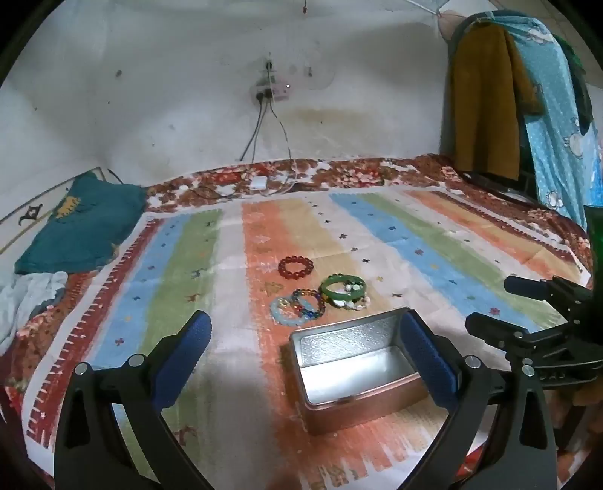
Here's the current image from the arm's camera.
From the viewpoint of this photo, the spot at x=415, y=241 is 0.528 metres away.
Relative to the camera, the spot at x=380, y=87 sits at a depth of 1.018 metres.
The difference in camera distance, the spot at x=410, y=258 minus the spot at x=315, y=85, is -0.498 metres.
